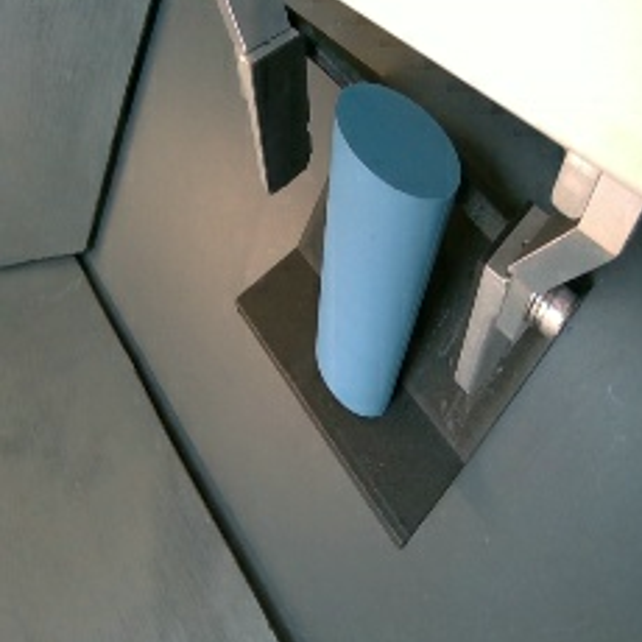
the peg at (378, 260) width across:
0.04 m
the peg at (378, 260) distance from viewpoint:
0.13 m
